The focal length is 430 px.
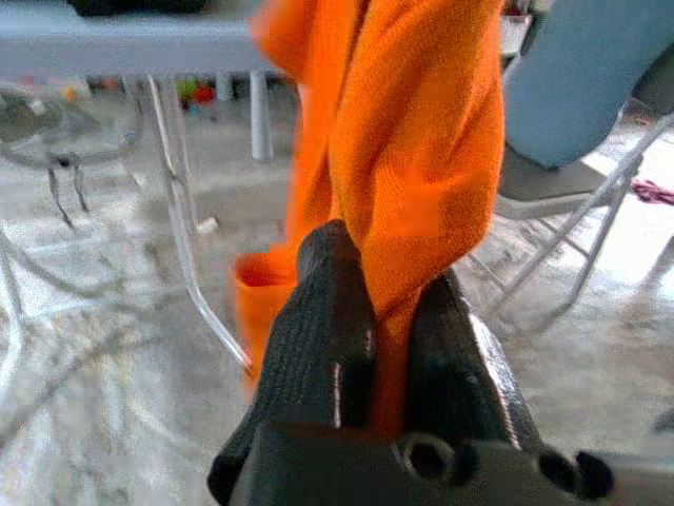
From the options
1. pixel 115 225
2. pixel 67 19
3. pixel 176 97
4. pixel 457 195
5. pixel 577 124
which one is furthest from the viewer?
pixel 115 225

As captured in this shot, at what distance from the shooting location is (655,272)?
53.01 inches

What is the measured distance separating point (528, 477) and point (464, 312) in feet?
0.08

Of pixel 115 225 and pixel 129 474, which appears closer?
pixel 129 474

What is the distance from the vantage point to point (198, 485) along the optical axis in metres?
0.79

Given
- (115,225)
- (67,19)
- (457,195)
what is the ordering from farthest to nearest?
(115,225)
(67,19)
(457,195)

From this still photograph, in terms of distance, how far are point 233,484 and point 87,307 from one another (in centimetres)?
117.2

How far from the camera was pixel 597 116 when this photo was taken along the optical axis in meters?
0.87

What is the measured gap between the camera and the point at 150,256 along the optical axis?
1.22 meters

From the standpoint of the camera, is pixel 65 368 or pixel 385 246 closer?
pixel 385 246

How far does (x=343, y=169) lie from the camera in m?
0.07

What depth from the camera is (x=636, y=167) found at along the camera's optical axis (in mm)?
884

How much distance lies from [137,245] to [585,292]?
132.5cm

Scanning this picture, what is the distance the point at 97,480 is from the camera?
78.5 centimetres

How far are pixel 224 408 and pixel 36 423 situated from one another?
1.202 feet

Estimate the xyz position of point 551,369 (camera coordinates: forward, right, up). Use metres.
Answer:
(1.038, 0.514, -0.288)

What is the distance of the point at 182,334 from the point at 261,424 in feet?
3.44

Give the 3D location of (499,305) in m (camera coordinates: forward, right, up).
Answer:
(1.009, 0.378, -0.129)

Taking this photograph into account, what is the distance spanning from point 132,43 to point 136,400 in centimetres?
74.2

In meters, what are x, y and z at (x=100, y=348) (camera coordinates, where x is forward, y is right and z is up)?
(0.989, -0.552, -0.226)

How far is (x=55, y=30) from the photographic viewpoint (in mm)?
399

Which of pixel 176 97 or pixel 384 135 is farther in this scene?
pixel 176 97

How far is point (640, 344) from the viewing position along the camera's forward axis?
112.2 cm
